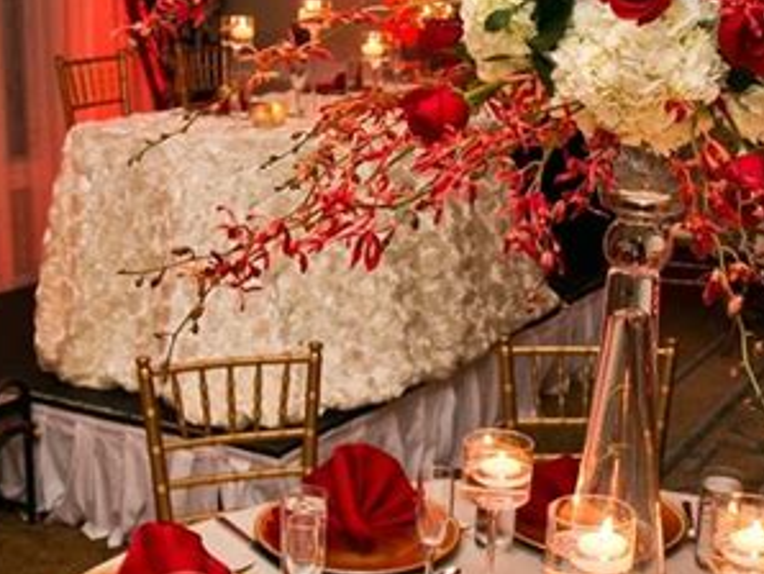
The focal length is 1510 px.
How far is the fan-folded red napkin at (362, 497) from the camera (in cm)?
223.0
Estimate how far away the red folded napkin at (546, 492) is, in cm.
233.6
